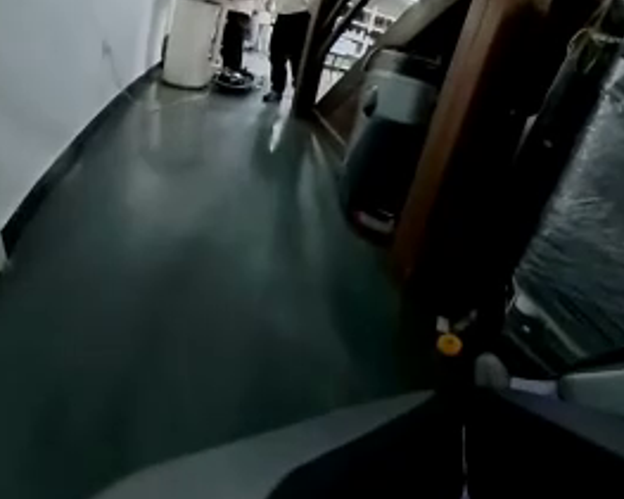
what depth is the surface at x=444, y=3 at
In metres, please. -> about 1.15 m
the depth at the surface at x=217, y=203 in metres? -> about 1.47 m
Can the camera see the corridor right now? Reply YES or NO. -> YES
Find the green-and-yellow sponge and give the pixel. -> This photo doesn't show any green-and-yellow sponge.
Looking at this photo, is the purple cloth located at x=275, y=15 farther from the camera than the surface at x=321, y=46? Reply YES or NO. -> I don't see the purple cloth anywhere in the frame.
